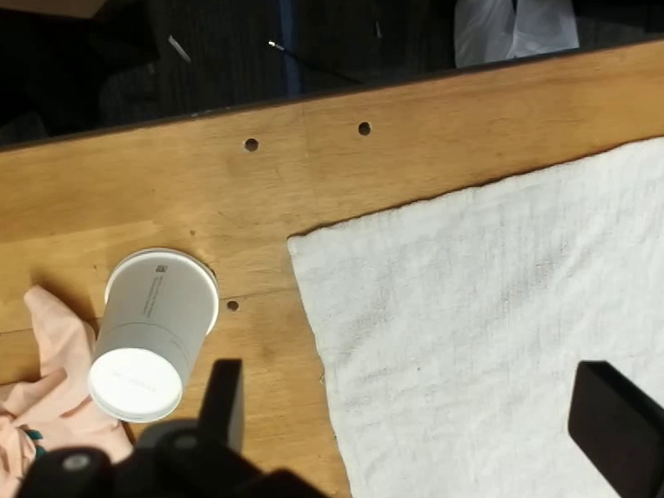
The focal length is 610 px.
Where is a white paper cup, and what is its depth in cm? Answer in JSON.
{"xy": [159, 319], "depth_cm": 41.0}
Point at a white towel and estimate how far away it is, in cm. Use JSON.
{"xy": [595, 258], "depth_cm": 48.2}
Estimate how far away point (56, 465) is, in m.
0.10
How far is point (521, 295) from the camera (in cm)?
49.7
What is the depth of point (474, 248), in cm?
47.6
